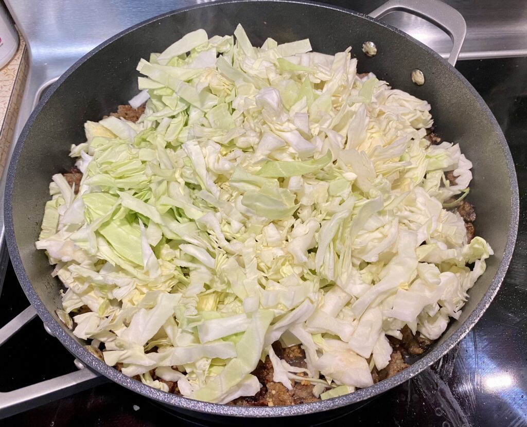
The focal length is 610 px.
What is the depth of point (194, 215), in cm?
37.2
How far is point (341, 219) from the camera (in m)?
0.358
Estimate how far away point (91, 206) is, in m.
0.382
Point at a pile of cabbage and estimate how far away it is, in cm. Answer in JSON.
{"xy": [261, 221], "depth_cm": 36.6}
